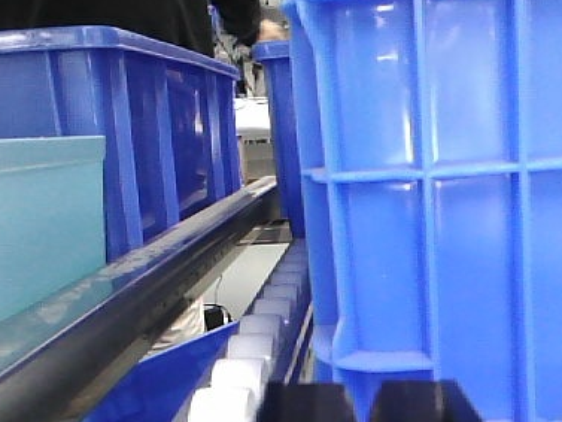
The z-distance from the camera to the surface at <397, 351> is 23.6 cm.
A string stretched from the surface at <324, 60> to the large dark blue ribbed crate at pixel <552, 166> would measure 7.3 cm.
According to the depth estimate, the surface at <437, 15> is 20.7 cm from the camera.
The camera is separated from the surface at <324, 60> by 21.3 cm.
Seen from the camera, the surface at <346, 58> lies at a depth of 21.5 cm.
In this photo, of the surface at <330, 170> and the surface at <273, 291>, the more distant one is the surface at <273, 291>.
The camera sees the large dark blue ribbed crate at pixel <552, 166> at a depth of 20.9 cm.
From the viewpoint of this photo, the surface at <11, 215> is 39.4 cm away.
